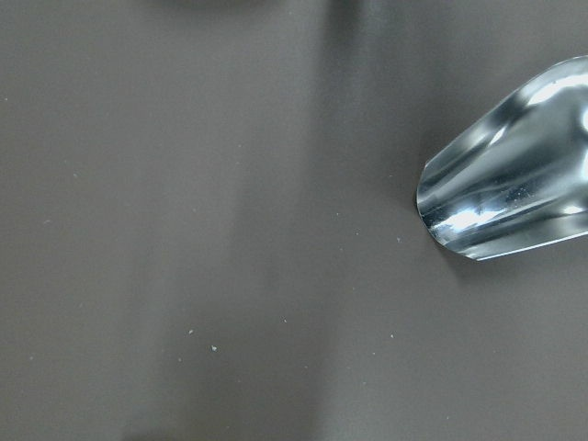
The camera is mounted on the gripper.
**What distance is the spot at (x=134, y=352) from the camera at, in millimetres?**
That's 293 millimetres.

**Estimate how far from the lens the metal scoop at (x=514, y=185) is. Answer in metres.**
The camera is 0.264 metres from the metal scoop at (x=514, y=185).

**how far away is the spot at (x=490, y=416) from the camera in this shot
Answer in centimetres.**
Roughly 27.2 centimetres from the viewpoint.

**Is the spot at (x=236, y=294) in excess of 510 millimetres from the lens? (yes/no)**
no

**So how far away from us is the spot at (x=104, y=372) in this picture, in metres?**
0.293 metres, roughly.

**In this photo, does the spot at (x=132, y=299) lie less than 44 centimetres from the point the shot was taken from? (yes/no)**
yes

